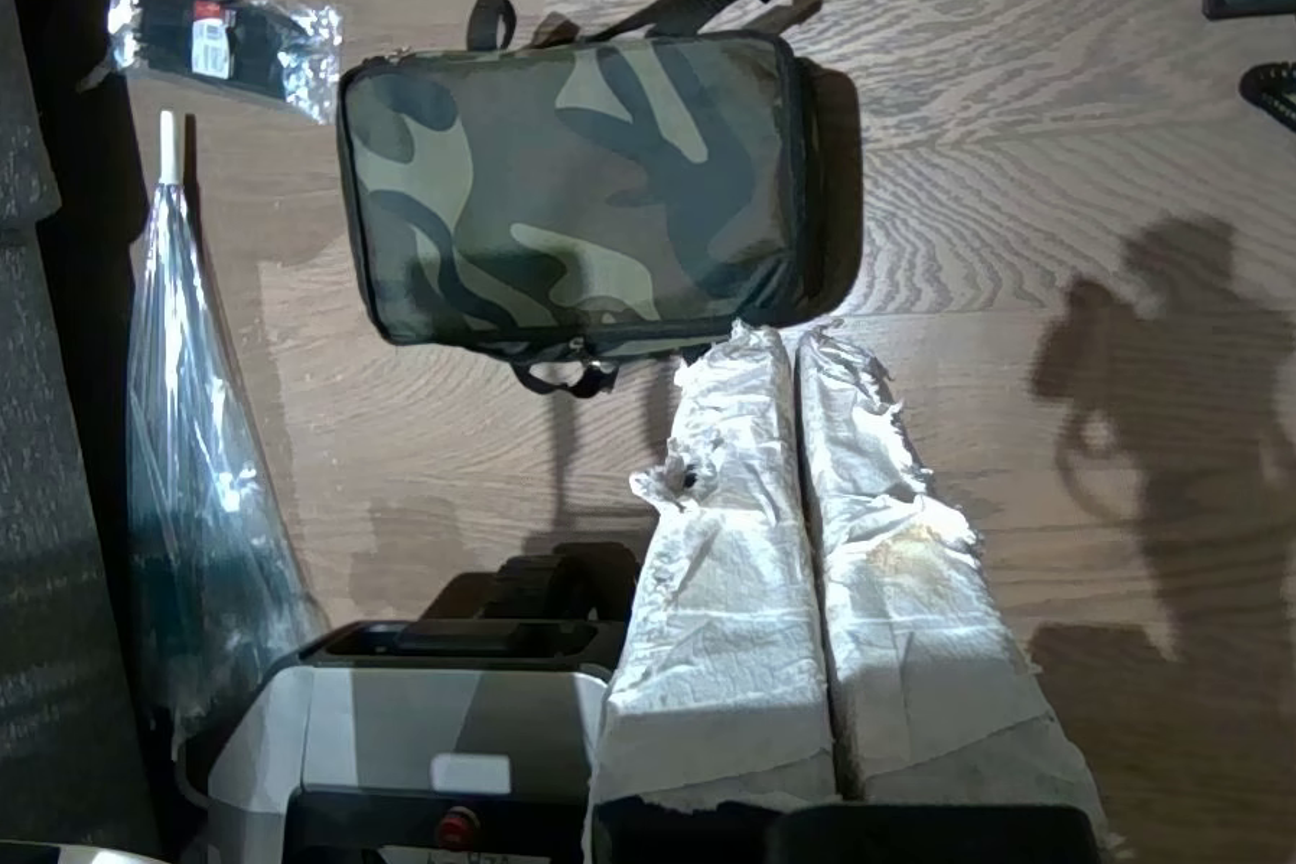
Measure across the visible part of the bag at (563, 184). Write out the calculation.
Real size ≈ 33.4 cm
Edges: (351, 238), (813, 122)
Size in the image = sqrt((813 - 351)^2 + (238 - 122)^2) = 476 px
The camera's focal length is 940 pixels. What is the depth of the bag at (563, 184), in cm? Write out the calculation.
Distance from the camera = focal length * real size / size in the image = 940 * 33.4 / 476 = 66.0 cm
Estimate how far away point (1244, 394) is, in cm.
72.6
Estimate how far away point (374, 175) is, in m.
0.65
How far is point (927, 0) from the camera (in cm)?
72.0
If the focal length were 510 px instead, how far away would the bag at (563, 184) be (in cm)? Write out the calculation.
Distance from the camera = focal length * real size / size in the image = 510 * 33.4 / 476 = 35.8 cm
